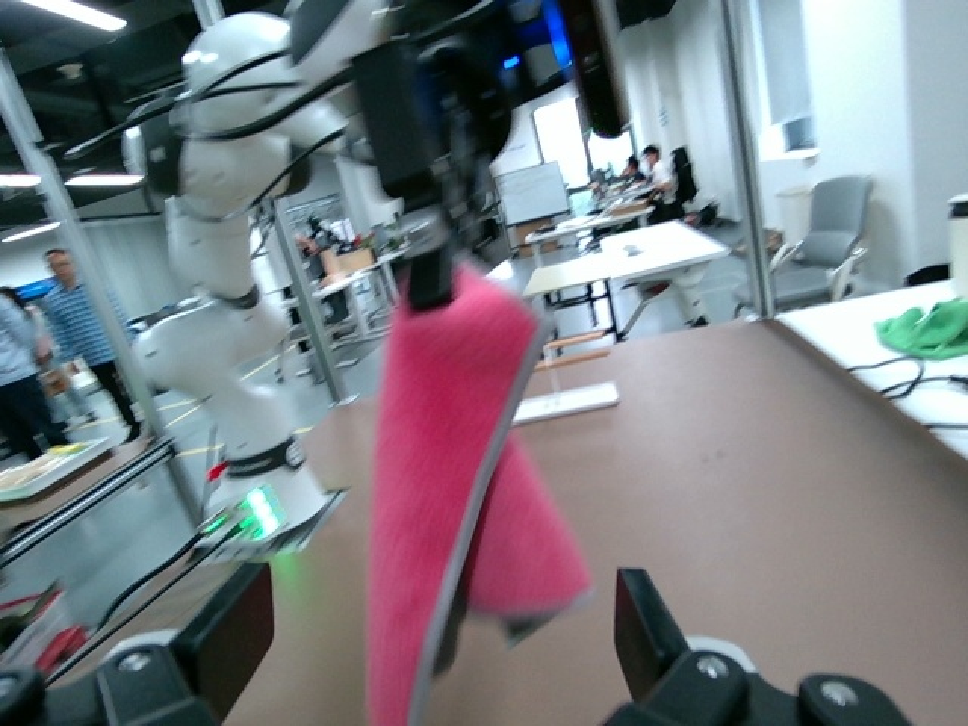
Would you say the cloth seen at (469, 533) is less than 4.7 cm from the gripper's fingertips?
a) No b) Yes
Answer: a
